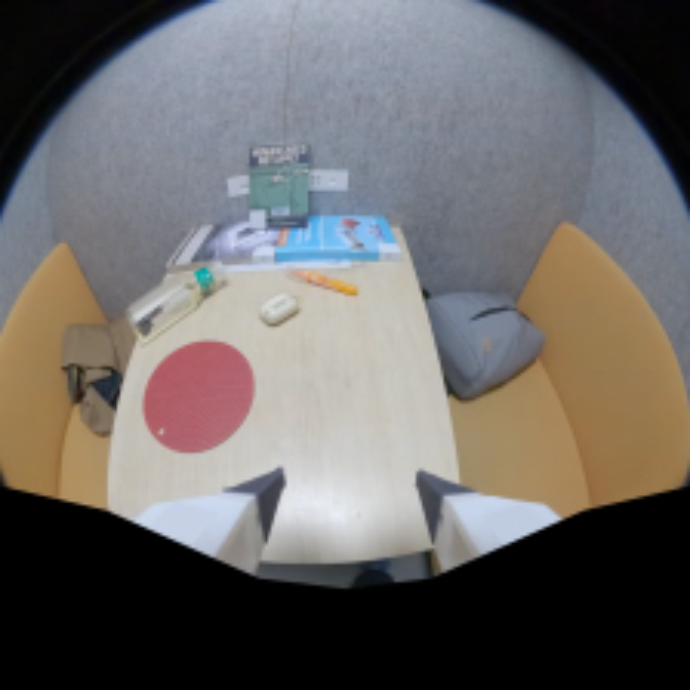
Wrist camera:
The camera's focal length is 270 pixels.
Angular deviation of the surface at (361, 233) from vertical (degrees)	88°
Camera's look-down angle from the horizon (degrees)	49°
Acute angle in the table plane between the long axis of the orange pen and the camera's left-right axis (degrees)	24°
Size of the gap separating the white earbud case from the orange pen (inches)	2.8 in
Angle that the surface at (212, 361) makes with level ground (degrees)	2°
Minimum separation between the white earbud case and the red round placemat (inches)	2.4 in
